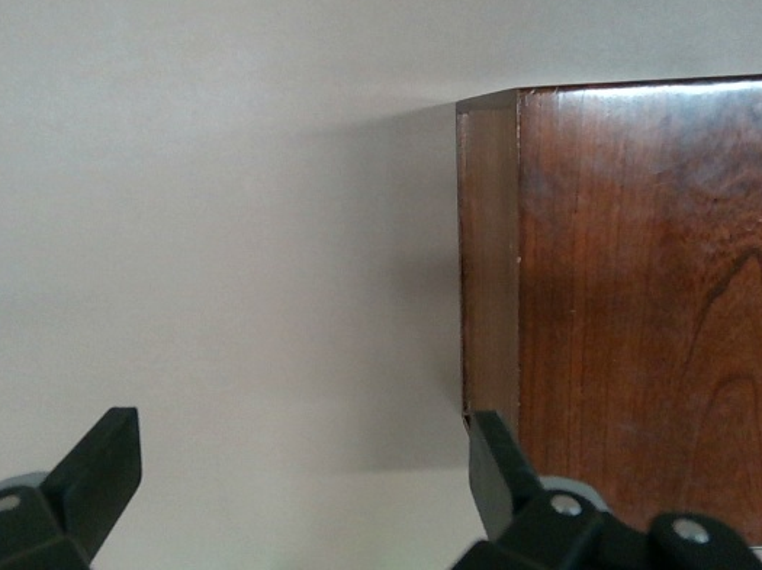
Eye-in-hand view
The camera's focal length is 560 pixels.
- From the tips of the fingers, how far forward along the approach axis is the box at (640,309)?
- Roughly 22.3cm
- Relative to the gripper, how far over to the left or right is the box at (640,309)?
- Right by 21.8cm
